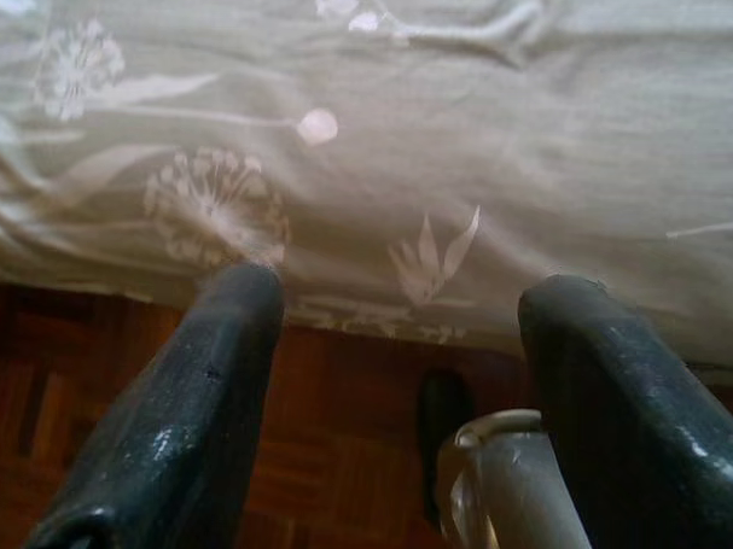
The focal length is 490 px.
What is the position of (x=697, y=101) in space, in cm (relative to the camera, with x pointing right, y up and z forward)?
(16.5, 8.6, 23.8)

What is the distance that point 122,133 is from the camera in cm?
27.1

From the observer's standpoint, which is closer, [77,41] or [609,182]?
[609,182]

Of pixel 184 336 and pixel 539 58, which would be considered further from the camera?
pixel 539 58

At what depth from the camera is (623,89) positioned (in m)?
0.243

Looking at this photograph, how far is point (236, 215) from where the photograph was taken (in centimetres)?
27.0

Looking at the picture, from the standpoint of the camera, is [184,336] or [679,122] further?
[679,122]

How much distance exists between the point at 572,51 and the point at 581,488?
0.236m

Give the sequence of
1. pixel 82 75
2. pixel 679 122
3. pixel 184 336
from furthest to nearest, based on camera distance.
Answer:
pixel 82 75, pixel 679 122, pixel 184 336

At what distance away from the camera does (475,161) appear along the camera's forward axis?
0.248 meters

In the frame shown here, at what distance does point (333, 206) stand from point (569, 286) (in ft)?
0.594

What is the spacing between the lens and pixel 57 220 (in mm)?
290

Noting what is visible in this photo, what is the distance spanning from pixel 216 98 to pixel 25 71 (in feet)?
0.392

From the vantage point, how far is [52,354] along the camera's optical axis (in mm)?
795

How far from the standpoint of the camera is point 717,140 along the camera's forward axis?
23.5cm

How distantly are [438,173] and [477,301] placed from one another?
0.244 feet

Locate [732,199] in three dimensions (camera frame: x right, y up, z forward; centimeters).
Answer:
(17.8, 3.6, 23.3)

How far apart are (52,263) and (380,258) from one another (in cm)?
21.8

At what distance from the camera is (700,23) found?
9.51 inches

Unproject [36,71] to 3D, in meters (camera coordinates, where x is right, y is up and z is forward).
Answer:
(-0.193, 0.119, 0.280)

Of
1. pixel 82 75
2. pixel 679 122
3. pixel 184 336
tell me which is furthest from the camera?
pixel 82 75

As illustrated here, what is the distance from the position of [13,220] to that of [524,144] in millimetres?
303

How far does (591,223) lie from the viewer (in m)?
0.243
